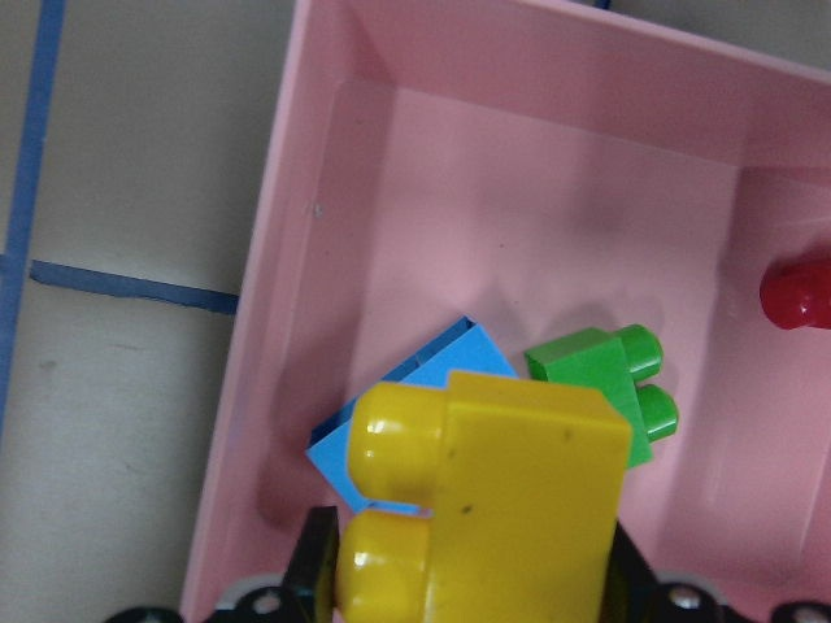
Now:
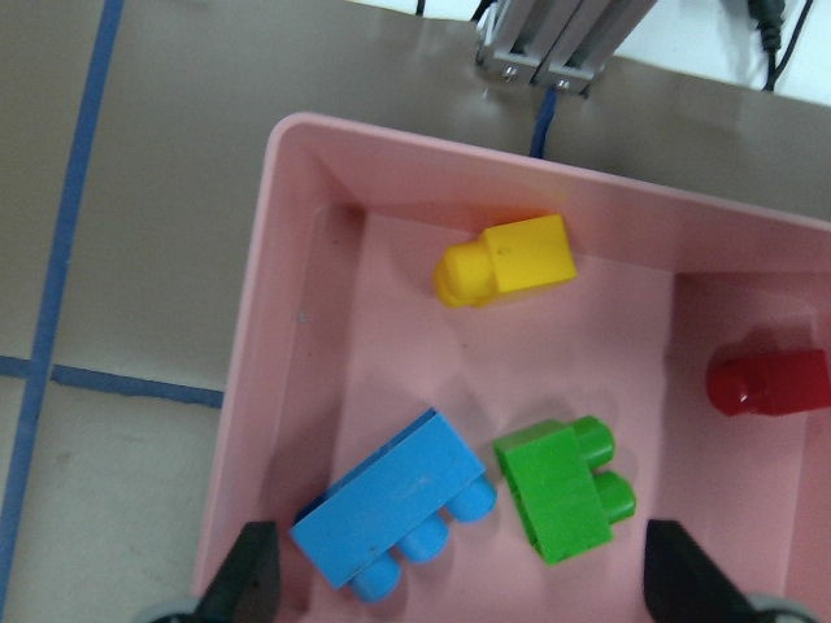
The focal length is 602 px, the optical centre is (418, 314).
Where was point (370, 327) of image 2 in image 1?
[394, 223]
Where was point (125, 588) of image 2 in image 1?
[126, 506]
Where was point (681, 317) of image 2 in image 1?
[740, 218]
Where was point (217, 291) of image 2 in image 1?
[216, 177]
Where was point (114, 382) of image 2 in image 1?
[101, 281]
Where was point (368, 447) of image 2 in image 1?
[391, 357]
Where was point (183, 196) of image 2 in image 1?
[171, 60]
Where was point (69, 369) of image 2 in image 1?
[50, 265]
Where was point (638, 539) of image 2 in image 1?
[672, 458]
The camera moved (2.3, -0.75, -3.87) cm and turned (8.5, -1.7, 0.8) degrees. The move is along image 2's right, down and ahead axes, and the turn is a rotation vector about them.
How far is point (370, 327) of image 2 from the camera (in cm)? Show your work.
Same point in image 1: (394, 223)
Lens distortion: small
Without the rotation = (394, 223) rotated by (-8.5, 1.7, -0.8) degrees = (411, 313)
Disparity in x = 411 - 370 = 41 px
Pixels from centre = 411 - 418 = -7 px
Depth = (focal length * move right - pixels from centre * move ahead) / disparity = (602 * 2.3 - (-7) * (-3.87)) / 41 = (1384.6 - 27.09) / 41 = 1357.51 / 41 = 33.1 cm
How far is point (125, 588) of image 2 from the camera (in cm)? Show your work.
Same point in image 1: (126, 506)
Lens distortion: small
Without the rotation = (126, 506) rotated by (-8.5, 1.7, -0.8) degrees = (134, 611)
Disparity in y = 611 - 588 = 23 px
Pixels from centre = 611 - 314 = 297 px
Depth = (focal length * move down - pixels from centre * move ahead) / disparity = (602 * (-0.75) - 297 * (-3.87)) / 23 = (-451.5 - (-1149.39)) / 23 = 697.89 / 23 = 30.3 cm
